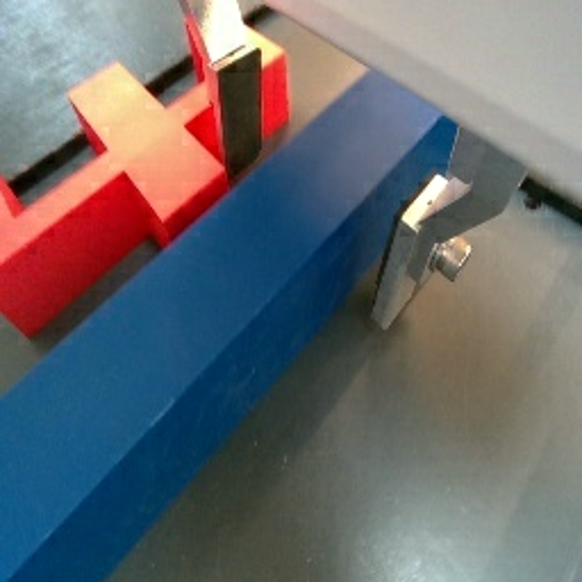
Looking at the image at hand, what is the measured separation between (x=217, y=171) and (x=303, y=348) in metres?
0.064

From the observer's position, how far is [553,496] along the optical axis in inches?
4.28

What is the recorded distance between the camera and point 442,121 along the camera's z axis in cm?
14.0

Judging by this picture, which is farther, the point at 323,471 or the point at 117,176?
the point at 117,176

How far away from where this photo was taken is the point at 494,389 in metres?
0.125

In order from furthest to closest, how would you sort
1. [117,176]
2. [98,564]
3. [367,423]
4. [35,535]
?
[117,176], [367,423], [98,564], [35,535]

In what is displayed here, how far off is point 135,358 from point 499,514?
0.376 feet

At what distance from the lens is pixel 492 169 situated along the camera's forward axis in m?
0.089

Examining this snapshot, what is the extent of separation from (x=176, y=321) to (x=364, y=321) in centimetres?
7.4

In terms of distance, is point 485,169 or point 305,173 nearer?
point 485,169

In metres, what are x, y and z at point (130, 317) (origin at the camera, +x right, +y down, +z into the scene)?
(-0.046, 0.005, 0.107)

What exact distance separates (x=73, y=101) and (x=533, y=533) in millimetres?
231

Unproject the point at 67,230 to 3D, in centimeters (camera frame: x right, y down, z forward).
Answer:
(-8.9, -1.9, 14.4)

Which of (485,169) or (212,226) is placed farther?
(212,226)

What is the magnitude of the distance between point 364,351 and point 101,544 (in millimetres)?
97

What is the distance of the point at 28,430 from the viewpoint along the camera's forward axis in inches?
3.69

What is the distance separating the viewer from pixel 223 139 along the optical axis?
16.7 centimetres

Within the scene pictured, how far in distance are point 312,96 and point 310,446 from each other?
0.156 metres

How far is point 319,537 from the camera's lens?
4.31 inches

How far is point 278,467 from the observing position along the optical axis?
12.0cm

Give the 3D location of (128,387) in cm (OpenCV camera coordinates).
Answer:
(-4.3, 1.9, 9.7)

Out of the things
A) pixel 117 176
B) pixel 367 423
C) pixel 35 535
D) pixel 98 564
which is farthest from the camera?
pixel 117 176

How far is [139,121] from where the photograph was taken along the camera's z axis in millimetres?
164
